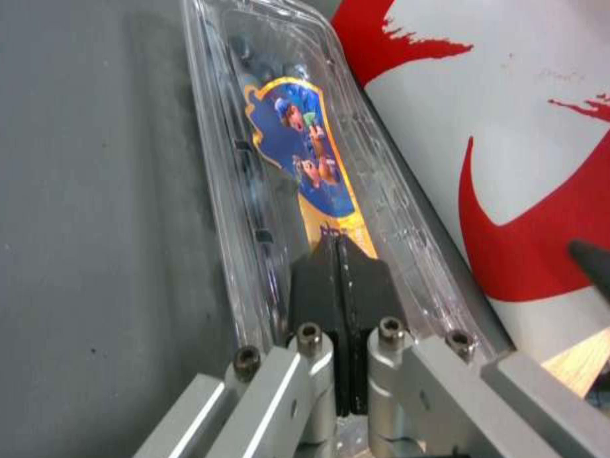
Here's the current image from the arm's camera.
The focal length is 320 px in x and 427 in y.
Estimate the distance that separates the lid at pixel (302, 142) and the point at (100, 283). Roughly 9.8 cm
Distance of the lid at pixel (302, 142) from the lens? Roughly 16.2 cm
What's nearer the camera in this picture, the point at (304, 202) or the point at (440, 173)? The point at (304, 202)
does the camera sit more than 6 cm from the point at (236, 286) Yes
Checking: how far is the point at (100, 283) from my camera right now? Roughly 10.6 cm
